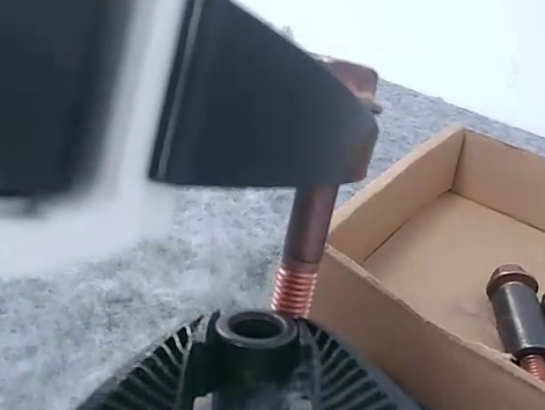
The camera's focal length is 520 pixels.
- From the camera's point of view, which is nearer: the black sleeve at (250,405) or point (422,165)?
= black sleeve at (250,405)
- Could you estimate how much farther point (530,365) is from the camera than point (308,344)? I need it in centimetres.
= 7.1
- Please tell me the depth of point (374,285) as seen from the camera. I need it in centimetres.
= 16.7
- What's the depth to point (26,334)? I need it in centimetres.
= 19.2
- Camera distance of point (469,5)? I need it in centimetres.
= 37.6
